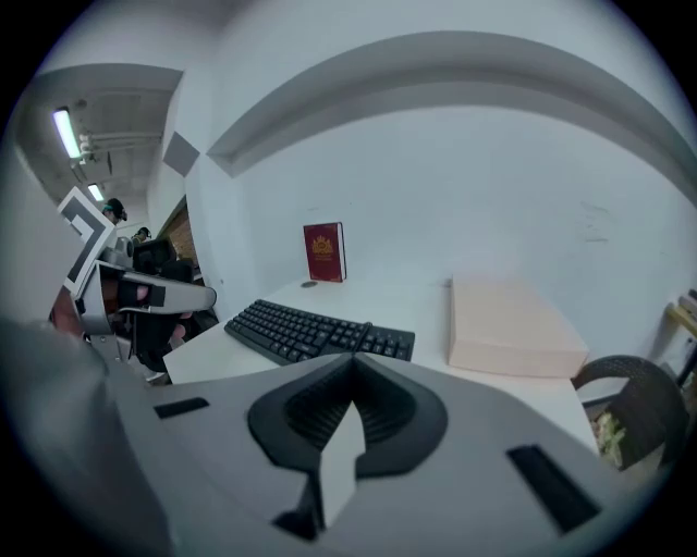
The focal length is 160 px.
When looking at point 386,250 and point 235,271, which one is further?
point 235,271

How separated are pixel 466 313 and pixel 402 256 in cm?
30.3

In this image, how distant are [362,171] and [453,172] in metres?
0.284

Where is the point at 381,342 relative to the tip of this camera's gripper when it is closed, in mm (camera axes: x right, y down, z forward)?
(56, 59, 147)

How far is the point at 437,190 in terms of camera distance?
0.421 metres

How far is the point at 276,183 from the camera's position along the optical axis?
654mm

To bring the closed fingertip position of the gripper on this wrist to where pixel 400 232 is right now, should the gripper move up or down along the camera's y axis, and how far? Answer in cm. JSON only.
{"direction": "up", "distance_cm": 18.6}

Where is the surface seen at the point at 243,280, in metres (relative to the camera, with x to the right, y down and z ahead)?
(-0.673, 0.041, 0.921)

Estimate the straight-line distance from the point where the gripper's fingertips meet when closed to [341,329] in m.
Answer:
0.191

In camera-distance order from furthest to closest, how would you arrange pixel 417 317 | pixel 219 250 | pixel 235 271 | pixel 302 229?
1. pixel 235 271
2. pixel 219 250
3. pixel 302 229
4. pixel 417 317

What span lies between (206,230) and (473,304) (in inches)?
46.17

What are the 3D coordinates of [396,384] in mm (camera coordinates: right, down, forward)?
(21, 51, 65)

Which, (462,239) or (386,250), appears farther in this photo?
(386,250)

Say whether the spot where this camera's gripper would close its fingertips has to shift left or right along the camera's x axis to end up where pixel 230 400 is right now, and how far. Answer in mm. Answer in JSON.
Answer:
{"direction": "left", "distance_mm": 40}

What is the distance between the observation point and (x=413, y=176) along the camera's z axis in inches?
17.16

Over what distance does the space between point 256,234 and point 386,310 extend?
79.0 centimetres

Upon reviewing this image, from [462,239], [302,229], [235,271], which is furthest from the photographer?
[235,271]

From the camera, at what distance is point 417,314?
377mm

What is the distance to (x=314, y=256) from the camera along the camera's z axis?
0.633 m

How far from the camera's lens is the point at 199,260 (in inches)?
34.56

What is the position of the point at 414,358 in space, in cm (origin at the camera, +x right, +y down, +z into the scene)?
(10.9, 14.7, 25.6)

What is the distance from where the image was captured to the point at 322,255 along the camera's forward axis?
2.017 ft

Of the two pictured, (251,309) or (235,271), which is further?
(235,271)

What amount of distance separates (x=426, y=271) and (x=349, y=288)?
26.5cm

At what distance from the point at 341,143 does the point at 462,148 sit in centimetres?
38.9

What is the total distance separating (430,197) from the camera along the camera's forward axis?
43.5 cm

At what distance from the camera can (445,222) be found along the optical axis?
17.27 inches
